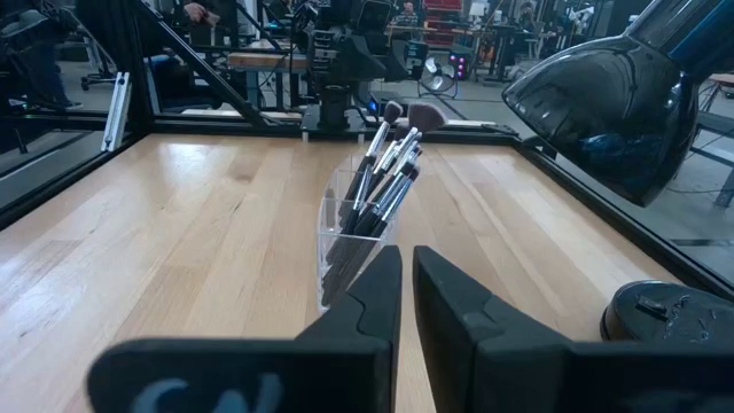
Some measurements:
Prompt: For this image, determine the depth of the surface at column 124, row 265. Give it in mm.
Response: It's 348 millimetres away.

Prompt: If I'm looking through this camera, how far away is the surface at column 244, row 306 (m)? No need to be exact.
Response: The camera is 0.31 metres from the surface at column 244, row 306.

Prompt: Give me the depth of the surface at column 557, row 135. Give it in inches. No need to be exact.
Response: The depth is 10 inches.

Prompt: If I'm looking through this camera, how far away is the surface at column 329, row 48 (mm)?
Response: It's about 526 millimetres away.

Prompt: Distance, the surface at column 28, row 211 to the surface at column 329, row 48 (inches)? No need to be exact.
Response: 17 inches

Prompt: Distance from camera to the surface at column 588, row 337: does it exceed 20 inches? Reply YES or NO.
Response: NO

